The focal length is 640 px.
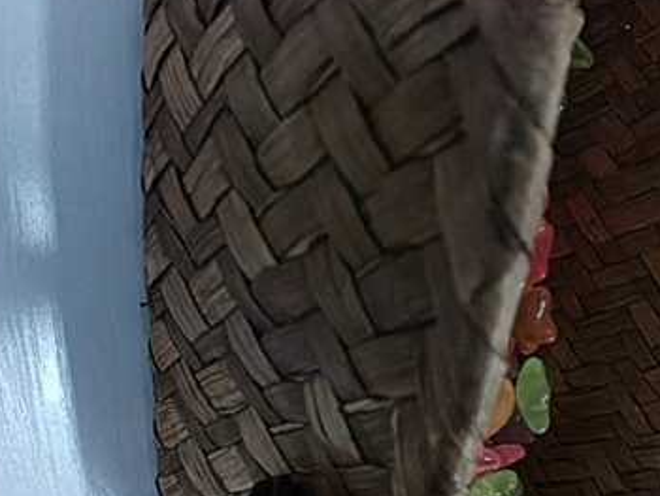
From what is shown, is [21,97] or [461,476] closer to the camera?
[461,476]

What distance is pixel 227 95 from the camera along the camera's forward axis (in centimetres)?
8.6

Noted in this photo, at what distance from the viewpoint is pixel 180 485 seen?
0.129m

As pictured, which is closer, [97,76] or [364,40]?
[364,40]

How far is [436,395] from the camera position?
0.216 feet

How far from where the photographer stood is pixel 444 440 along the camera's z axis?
0.215 ft

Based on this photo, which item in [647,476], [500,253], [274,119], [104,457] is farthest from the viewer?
[647,476]

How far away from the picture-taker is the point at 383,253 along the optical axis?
69mm

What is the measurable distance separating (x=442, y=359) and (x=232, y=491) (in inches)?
2.40

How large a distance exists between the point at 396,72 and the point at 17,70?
0.065m

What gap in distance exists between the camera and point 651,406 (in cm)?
15.5

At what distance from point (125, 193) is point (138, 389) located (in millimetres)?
43

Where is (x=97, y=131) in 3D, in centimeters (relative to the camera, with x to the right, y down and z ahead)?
(-4.0, -1.9, 10.4)

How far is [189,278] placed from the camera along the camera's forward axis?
0.103 m

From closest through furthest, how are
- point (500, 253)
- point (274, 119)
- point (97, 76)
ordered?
point (500, 253) < point (274, 119) < point (97, 76)

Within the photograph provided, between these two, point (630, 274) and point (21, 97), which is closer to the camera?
point (21, 97)

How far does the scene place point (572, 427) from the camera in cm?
17.2

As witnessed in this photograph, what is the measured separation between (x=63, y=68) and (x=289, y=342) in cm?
5.8

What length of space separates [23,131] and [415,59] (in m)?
0.069

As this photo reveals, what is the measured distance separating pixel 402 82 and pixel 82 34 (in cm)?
6.2

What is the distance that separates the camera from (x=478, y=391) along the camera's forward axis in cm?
6.3

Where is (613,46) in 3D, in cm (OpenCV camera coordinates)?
(7.6, -5.3, 15.4)

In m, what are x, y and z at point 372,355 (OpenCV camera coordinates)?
(0.005, 0.012, 0.073)
